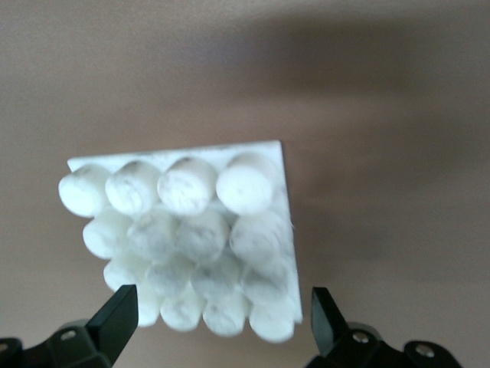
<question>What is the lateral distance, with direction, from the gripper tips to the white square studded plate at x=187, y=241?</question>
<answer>Something like 21 millimeters to the left.</answer>
